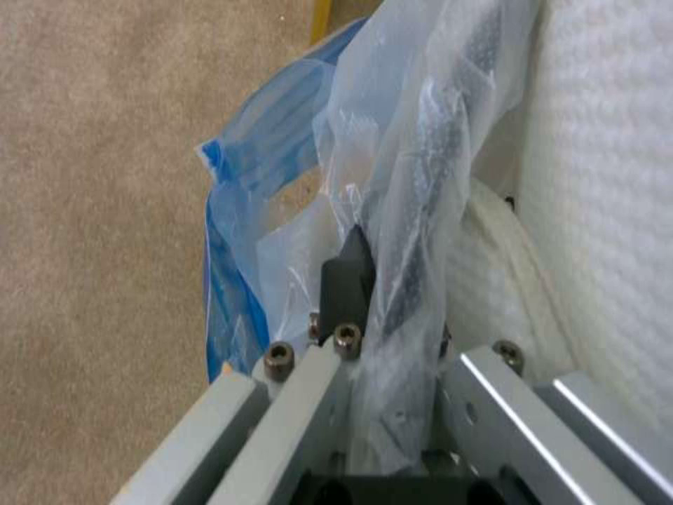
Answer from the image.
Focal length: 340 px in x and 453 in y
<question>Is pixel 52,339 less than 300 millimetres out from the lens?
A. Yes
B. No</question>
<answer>B</answer>
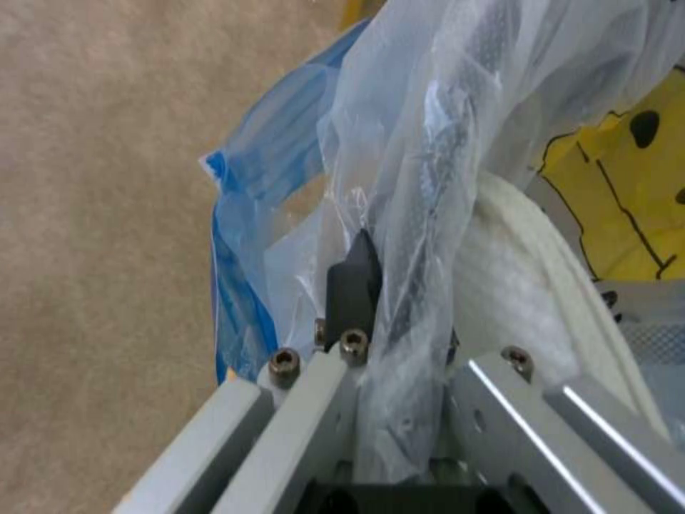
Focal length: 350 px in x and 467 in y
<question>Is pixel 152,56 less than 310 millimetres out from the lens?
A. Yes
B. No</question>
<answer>B</answer>
